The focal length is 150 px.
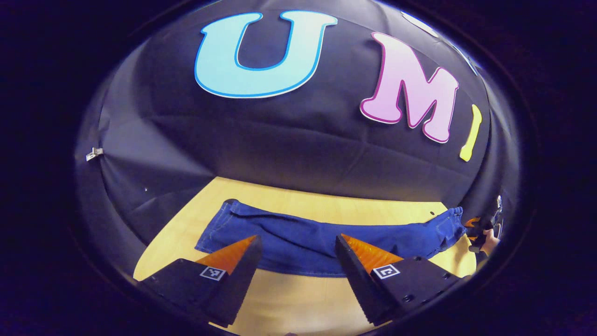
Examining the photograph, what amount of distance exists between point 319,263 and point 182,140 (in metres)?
0.567

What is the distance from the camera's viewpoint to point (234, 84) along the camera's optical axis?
0.257 m

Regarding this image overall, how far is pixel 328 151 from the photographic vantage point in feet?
1.278

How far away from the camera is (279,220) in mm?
349

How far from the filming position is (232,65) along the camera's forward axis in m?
0.219

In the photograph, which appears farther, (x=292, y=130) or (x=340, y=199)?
(x=340, y=199)

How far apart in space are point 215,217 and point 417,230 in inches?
25.90

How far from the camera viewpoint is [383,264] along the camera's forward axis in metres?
0.075

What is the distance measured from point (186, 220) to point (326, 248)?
397mm

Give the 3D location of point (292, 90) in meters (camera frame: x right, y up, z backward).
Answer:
(-0.012, 0.196, -0.279)

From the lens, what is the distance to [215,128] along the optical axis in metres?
0.350

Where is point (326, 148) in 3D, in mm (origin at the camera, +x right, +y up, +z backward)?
(76, 67, -383)

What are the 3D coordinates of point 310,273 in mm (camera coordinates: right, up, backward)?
(29, -256, -255)

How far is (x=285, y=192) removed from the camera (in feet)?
1.727

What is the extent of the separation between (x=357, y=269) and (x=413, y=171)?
1.616 ft

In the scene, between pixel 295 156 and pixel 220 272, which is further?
pixel 295 156

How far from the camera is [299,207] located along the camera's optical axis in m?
0.469

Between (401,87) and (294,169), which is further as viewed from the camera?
(294,169)

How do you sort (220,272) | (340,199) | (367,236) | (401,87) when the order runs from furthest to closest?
1. (340,199)
2. (367,236)
3. (401,87)
4. (220,272)

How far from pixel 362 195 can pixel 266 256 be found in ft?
1.340

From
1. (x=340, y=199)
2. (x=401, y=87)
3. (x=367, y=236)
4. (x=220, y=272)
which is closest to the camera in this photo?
(x=220, y=272)

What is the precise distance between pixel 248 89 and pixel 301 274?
47.5 cm

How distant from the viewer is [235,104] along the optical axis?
303 millimetres
